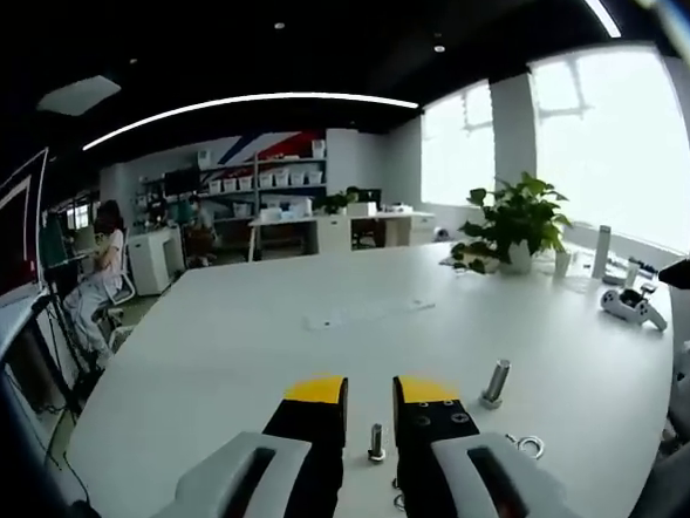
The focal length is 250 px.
Input: Does point [221, 152] or point [470, 174] sit farther from the camera?
Output: point [221, 152]
Input: the depth at point [209, 216], in m? No need to be exact.
Output: 4.4
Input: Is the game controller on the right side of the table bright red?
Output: No, the game controller on the right side of the table is mostly white.
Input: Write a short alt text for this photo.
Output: A two-fingered gripper reaches over a white table with metal bolts on it in an office.
Input: Tell me which of point [245, 217] and the small stud at [376, 441] sits nearer to the lens.
Output: small stud at [376, 441]
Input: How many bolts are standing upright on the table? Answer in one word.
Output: Two
